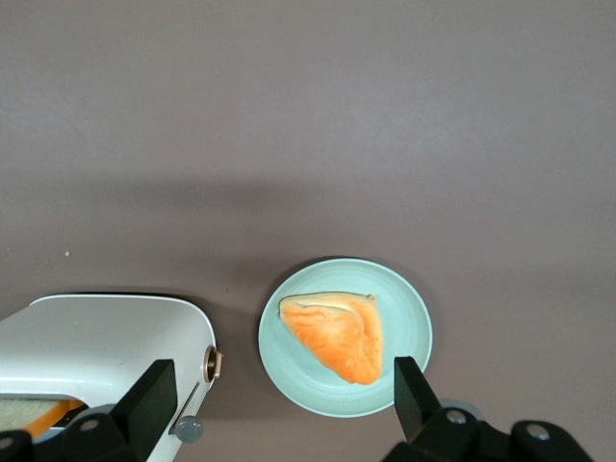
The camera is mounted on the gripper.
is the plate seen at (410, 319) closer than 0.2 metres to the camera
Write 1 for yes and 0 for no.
0
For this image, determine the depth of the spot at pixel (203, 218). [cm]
43 centimetres
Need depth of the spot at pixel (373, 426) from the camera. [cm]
48 centimetres
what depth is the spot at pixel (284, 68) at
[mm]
395 millimetres
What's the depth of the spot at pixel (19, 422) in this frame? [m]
0.28 metres
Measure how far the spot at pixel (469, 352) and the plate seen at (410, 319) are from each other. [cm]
9 centimetres
